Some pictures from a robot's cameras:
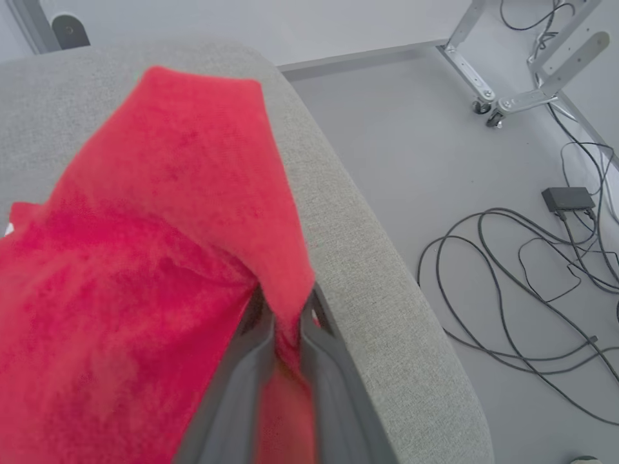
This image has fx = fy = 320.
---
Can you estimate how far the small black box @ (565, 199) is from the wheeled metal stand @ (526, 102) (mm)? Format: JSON {"value_mm": 261}
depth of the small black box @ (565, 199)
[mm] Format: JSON {"value_mm": 793}
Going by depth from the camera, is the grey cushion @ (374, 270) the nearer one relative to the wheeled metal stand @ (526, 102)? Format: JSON {"value": true}
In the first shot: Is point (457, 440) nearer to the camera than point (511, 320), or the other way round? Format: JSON {"value": "point (457, 440)"}
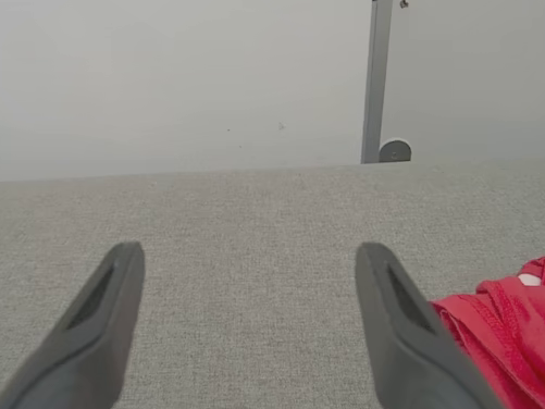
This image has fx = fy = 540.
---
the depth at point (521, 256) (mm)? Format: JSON {"value_mm": 355}
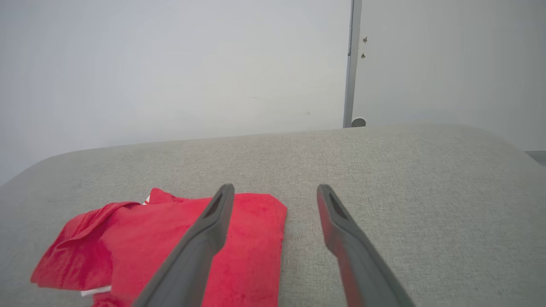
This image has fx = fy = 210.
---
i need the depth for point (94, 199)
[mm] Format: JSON {"value_mm": 325}
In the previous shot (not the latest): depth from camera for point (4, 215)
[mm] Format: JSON {"value_mm": 403}
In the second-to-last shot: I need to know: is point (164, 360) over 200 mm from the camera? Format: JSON {"value": true}
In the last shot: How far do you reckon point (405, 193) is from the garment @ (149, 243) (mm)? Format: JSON {"value_mm": 282}
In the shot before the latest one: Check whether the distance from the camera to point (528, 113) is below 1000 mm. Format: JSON {"value": true}
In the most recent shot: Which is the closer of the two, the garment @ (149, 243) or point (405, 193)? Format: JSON {"value": "garment @ (149, 243)"}
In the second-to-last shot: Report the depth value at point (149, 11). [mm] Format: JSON {"value_mm": 560}
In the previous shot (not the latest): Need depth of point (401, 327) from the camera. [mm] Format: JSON {"value_mm": 87}
